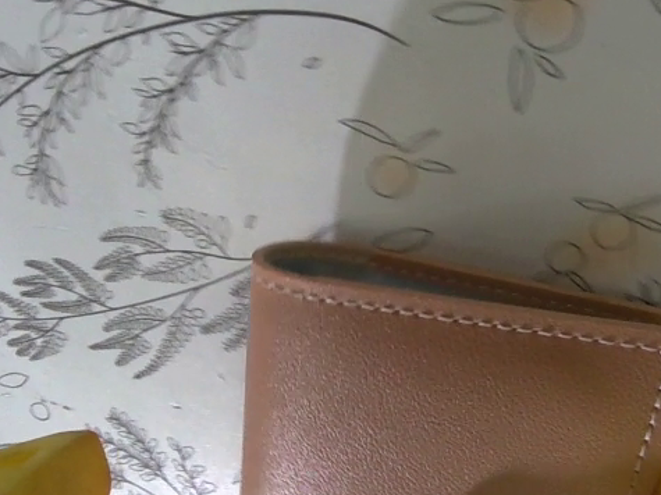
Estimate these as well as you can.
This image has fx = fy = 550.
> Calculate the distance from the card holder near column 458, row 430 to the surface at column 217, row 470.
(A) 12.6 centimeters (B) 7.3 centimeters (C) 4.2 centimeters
(B)
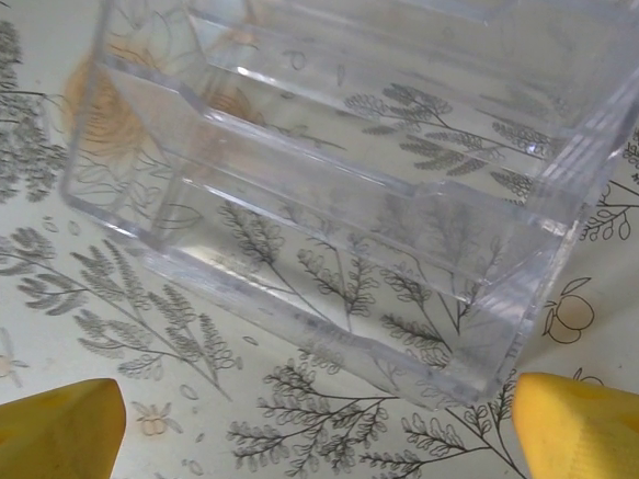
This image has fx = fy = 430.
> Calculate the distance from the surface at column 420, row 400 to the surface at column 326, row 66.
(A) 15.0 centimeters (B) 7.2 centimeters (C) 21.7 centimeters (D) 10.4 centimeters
(D)
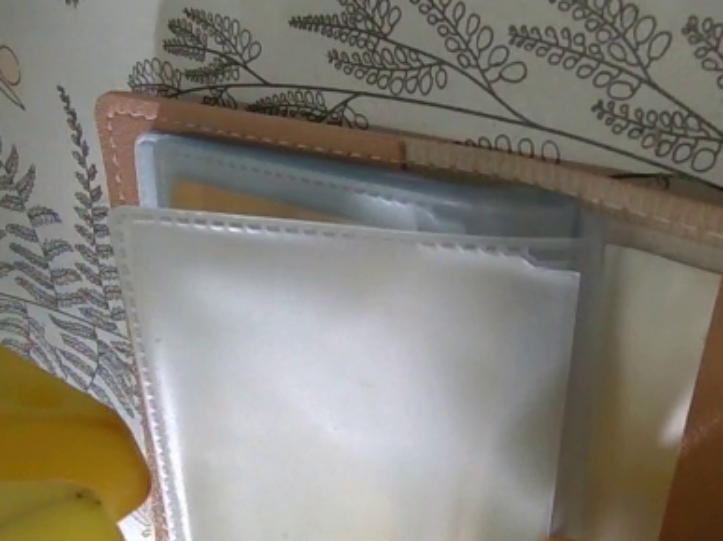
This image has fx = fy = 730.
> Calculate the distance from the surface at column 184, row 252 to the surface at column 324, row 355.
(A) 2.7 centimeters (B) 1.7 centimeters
(A)
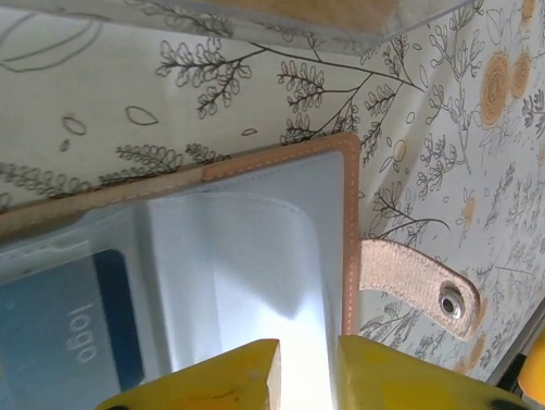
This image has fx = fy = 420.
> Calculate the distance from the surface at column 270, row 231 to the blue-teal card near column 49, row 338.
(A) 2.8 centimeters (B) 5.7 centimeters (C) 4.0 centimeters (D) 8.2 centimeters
(B)
